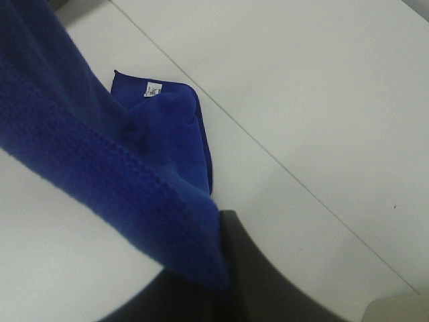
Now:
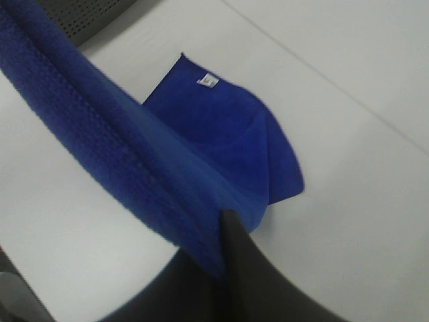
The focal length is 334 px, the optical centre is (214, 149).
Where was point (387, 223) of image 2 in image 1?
[293, 279]
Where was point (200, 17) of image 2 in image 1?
[121, 51]
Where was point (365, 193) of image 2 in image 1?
[274, 247]
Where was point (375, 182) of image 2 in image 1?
[283, 235]
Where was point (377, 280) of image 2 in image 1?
out of view
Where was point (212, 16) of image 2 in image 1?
[133, 51]
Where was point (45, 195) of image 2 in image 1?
out of view
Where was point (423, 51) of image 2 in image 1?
[335, 106]
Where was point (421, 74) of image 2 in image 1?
[331, 129]
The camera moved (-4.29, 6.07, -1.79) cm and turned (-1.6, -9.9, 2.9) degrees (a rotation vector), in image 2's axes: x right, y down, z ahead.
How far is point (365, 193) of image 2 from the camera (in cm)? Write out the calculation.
Same point in image 1: (274, 247)
Lens distortion: small
With the camera's turn undone = (274, 247) rotated by (1.6, 9.9, -2.9) degrees = (340, 237)
Shift in y = 237 - 193 = 44 px
Pixels from centre = 237 - 149 = 88 px
Depth = (focal length · move down - pixels from centre · move ahead) / shift = (334 · 6.07 - 88 · (-1.79)) / 44 = (2027.38 - (-157.52)) / 44 = 2184.9 / 44 = 49.7 cm
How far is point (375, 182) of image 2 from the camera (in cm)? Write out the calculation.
Same point in image 1: (283, 235)
Lens distortion: small
With the camera's turn undone = (283, 235) rotated by (1.6, 9.9, -2.9) degrees = (350, 224)
Shift in y = 224 - 182 = 42 px
Pixels from centre = 224 - 149 = 75 px
Depth = (focal length · move down - pixels from centre · move ahead) / shift = (334 · 6.07 - 75 · (-1.79)) / 42 = (2027.38 - (-134.25)) / 42 = 2161.63 / 42 = 51.5 cm
